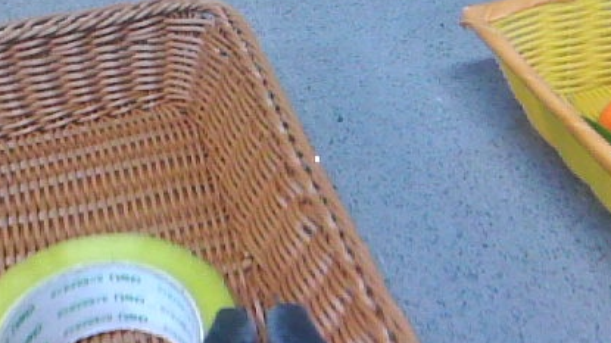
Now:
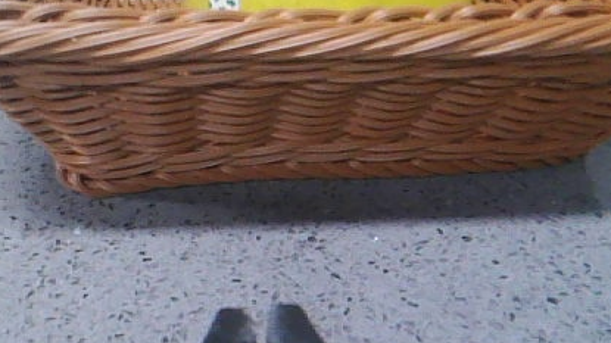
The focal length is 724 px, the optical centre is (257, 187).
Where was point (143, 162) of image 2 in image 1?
out of view
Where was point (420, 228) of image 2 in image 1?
out of view
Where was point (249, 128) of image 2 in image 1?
out of view
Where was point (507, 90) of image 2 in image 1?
out of view
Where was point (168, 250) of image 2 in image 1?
out of view
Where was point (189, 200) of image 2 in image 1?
out of view
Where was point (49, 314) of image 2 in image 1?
out of view
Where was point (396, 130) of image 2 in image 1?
out of view
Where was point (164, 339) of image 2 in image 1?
out of view
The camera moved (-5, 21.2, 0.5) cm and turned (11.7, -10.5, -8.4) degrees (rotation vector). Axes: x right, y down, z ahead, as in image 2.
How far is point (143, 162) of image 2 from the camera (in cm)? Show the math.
Match in image 1: out of view, so can't triangulate
Depth ≈ 21.2 cm
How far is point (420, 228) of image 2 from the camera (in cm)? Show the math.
Match in image 1: out of view, so can't triangulate
Depth ≈ 21.6 cm
